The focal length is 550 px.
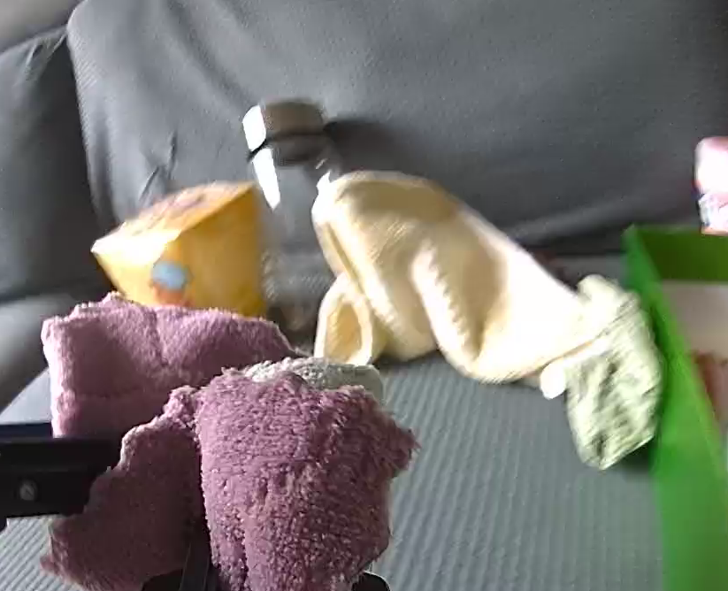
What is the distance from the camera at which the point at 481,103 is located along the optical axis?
402 mm

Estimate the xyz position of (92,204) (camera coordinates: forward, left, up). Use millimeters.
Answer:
(561, 301, 113)

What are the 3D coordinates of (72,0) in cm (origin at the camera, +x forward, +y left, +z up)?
(60.0, 37.0, 43.2)

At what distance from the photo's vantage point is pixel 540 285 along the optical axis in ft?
0.973

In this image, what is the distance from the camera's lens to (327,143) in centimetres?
41.4

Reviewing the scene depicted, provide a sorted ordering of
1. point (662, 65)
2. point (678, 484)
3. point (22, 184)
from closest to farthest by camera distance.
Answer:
point (678, 484)
point (662, 65)
point (22, 184)

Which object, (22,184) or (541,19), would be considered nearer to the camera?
(541,19)

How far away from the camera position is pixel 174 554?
0.102m

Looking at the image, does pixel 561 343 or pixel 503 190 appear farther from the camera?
pixel 503 190

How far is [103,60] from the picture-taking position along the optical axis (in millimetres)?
492

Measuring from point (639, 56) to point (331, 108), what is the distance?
0.845 ft

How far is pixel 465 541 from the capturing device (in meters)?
0.224

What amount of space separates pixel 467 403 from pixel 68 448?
23.8cm

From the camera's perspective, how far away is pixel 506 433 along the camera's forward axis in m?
0.280

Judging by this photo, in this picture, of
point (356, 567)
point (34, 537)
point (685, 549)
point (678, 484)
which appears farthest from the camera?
point (34, 537)

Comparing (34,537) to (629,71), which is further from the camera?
(629,71)

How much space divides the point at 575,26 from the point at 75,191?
1.729 feet

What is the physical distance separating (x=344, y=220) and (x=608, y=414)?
0.178 m

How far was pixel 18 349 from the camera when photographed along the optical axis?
19.11 inches

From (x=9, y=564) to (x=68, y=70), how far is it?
53.2 cm

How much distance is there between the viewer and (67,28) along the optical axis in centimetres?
52.3

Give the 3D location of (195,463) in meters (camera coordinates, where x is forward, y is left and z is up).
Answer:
(0.106, 0.035, -0.035)

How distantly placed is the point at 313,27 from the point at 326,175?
0.135 metres
